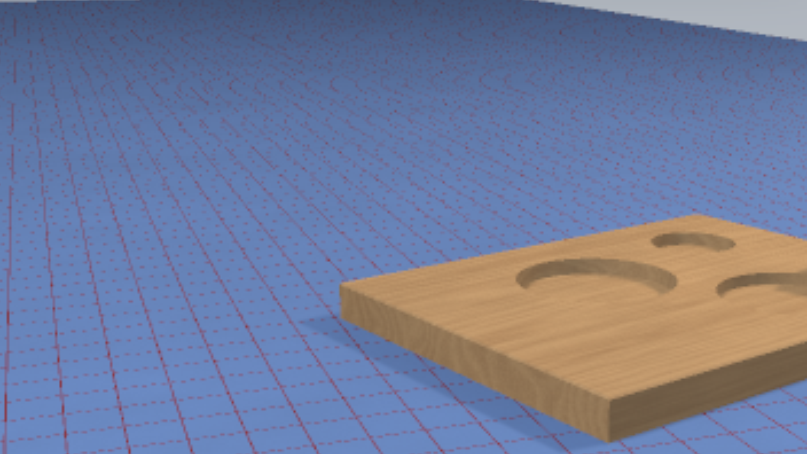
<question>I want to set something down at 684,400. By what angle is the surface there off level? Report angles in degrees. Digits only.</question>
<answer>90</answer>
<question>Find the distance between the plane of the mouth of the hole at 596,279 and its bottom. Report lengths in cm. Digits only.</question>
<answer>0.5</answer>
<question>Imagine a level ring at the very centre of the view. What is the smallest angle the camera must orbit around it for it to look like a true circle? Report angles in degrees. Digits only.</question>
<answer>77</answer>
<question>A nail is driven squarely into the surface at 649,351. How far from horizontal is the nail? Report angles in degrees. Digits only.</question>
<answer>90</answer>
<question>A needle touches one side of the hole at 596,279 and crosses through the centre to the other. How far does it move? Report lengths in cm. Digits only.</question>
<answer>4.4</answer>
